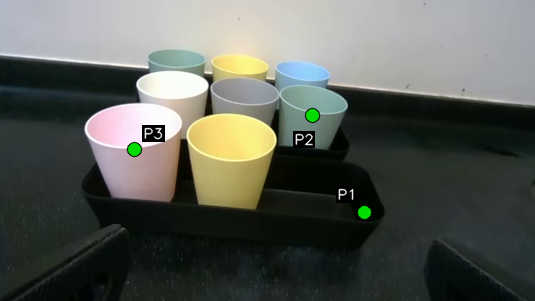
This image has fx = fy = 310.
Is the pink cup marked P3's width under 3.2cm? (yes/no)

No

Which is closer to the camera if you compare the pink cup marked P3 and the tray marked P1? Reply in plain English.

Going with the pink cup.

